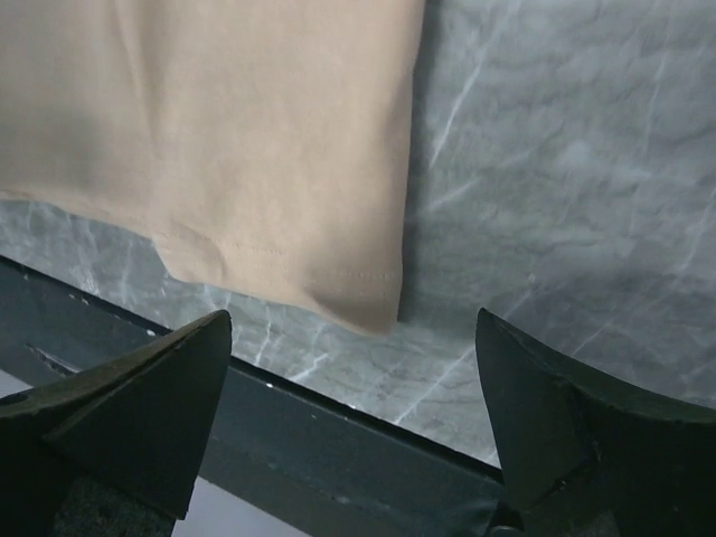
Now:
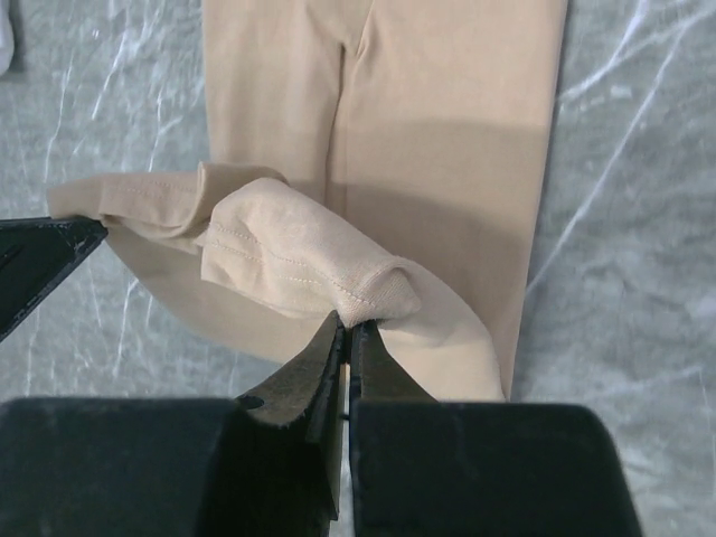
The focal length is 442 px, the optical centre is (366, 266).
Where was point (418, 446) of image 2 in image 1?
on the gripper
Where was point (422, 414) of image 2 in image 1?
on the gripper
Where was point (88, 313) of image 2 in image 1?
out of view
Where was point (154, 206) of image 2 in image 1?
out of view
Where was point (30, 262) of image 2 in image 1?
out of view
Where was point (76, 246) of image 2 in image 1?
moved
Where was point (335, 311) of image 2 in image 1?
moved
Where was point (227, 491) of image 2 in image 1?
on the gripper
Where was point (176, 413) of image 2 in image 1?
on the gripper
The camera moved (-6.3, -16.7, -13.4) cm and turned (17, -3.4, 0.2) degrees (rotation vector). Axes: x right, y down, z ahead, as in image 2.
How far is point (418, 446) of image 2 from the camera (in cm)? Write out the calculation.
Match in image 1: it moves with the camera, so can't triangulate
Depth ~ 3.2 cm
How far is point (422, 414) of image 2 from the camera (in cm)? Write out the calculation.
Match in image 1: it moves with the camera, so can't triangulate
Depth ~ 3.3 cm
